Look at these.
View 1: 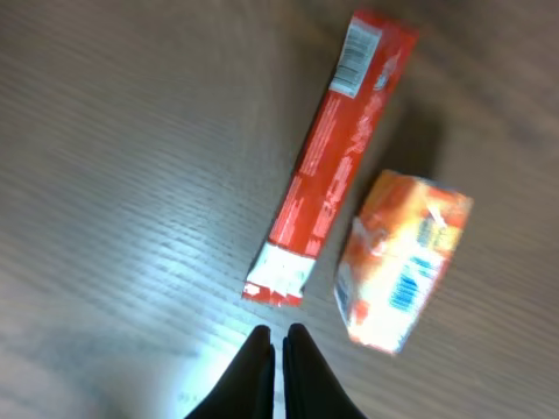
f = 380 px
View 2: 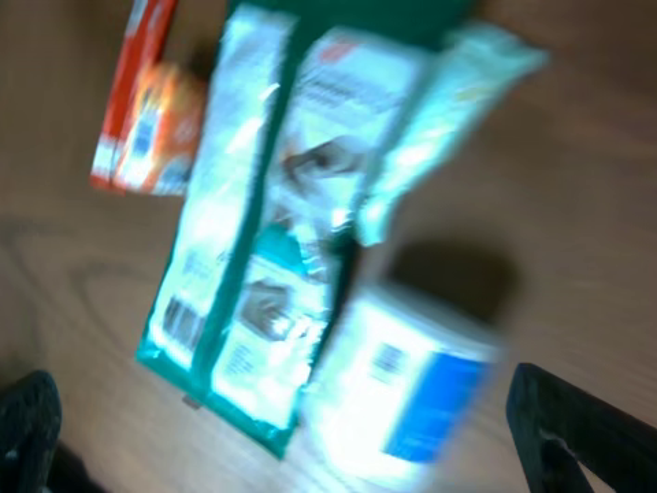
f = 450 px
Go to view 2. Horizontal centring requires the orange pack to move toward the right.
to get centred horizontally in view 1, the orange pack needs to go left.
